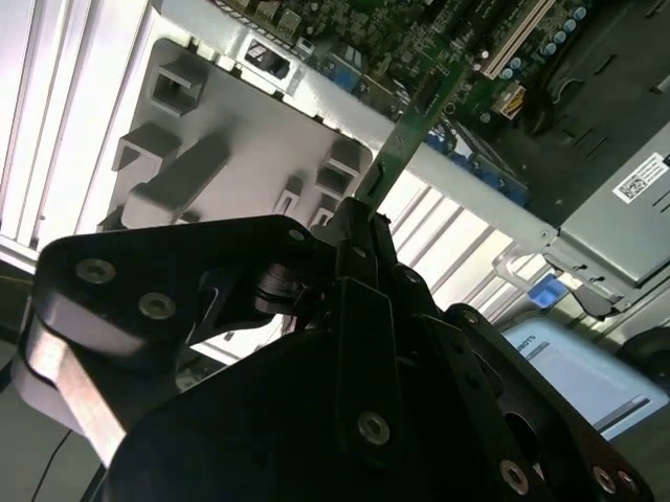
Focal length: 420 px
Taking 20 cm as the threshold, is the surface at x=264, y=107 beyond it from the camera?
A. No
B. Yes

B

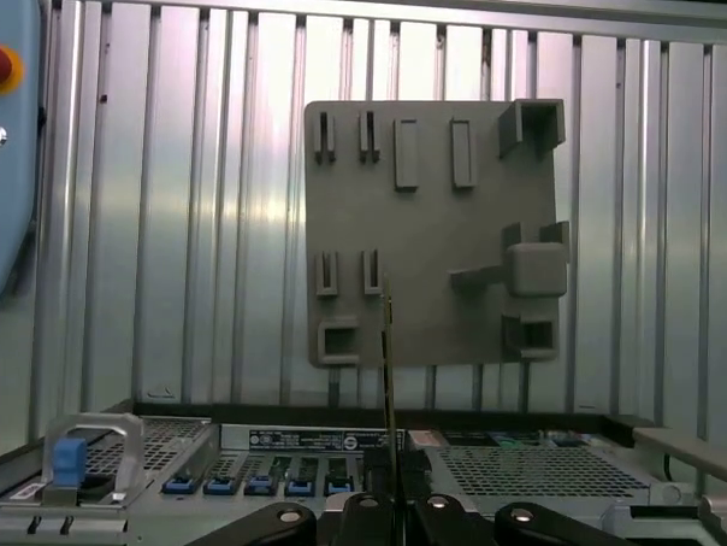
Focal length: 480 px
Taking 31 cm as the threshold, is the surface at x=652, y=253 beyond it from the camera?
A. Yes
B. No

A

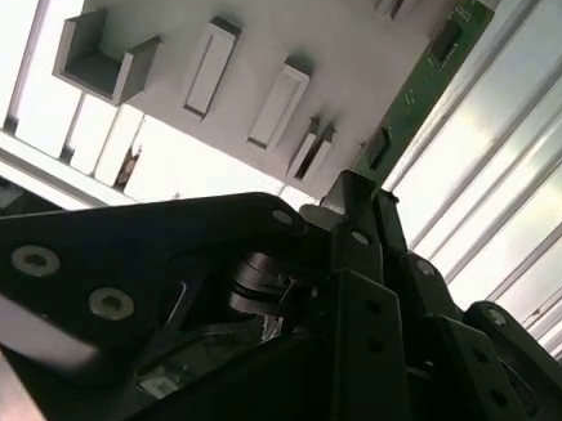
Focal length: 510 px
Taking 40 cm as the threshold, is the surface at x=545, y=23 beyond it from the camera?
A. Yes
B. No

B

